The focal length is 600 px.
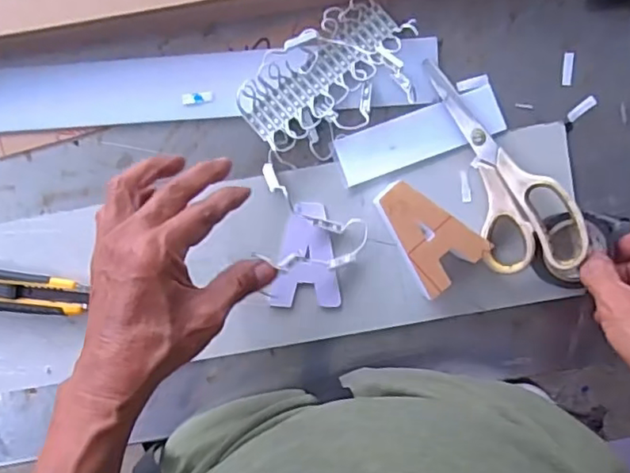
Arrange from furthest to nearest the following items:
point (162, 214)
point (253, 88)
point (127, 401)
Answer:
point (253, 88) > point (162, 214) > point (127, 401)

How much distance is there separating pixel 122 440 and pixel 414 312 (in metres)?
0.25

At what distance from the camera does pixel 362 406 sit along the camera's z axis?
34.3cm

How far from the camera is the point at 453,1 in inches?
18.84

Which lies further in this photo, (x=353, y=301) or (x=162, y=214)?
(x=353, y=301)

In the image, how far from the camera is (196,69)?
47.8 centimetres

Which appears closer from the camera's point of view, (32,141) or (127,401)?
(127,401)

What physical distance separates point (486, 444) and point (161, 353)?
7.30 inches

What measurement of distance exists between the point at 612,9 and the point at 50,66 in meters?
0.45

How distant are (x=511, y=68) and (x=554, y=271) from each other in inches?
6.48

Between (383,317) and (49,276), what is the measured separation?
273 millimetres

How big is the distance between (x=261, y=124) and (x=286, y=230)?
85 mm

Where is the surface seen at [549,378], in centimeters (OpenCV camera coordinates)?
(49.7, 30.1, 125.8)

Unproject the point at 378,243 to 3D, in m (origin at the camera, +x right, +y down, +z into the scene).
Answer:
(0.050, 0.006, 0.476)

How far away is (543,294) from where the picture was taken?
0.48 meters

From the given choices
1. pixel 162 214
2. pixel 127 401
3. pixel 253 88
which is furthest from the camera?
pixel 253 88

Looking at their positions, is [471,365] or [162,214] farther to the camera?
[471,365]

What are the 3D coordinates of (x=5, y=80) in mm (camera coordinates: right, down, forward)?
(-249, -125, 482)

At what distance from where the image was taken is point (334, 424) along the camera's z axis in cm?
32.7

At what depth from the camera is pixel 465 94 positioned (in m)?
0.48

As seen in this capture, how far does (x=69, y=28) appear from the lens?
1.561ft

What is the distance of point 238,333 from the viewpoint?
0.49m

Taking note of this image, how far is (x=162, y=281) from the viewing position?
0.34 m
